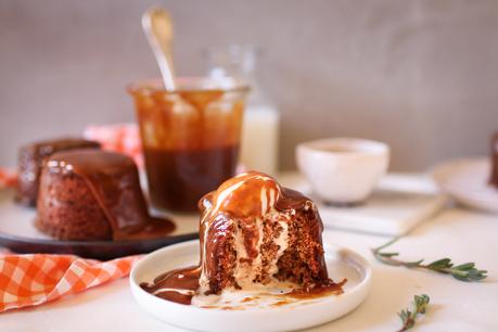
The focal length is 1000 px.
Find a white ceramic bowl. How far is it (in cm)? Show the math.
Location: (343, 167)
Edges: (298, 167), (386, 167)
Apparent size = 386 - 298 = 88 px
Physical size: about 7.1 cm
Depth = focal length * physical size / apparent size = 1000 * 7.1 / 88 = 80.7 cm
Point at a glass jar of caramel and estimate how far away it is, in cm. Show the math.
Location: (189, 137)
Edges: (173, 211), (202, 78)
Apparent size = sqrt((202 - 173)^2 + (211 - 78)^2) = 136 px
Physical size: about 10.9 cm
Depth = focal length * physical size / apparent size = 1000 * 10.9 / 136 = 80.1 cm
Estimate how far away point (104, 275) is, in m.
0.67
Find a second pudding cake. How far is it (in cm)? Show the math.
Location: (94, 198)
Edges: (40, 181), (174, 226)
Apparent size = sqrt((174 - 40)^2 + (226 - 181)^2) = 141 px
Physical size: about 10.4 cm
Depth = focal length * physical size / apparent size = 1000 * 10.4 / 141 = 73.8 cm
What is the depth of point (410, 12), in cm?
96.0
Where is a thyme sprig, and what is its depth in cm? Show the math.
Location: (434, 266)
Edges: (372, 252), (486, 276)
Apparent size = sqrt((486 - 372)^2 + (276 - 252)^2) = 116 px
Physical size: about 7.7 cm
Depth = focal length * physical size / apparent size = 1000 * 7.7 / 116 = 66.4 cm
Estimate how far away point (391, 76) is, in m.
0.98
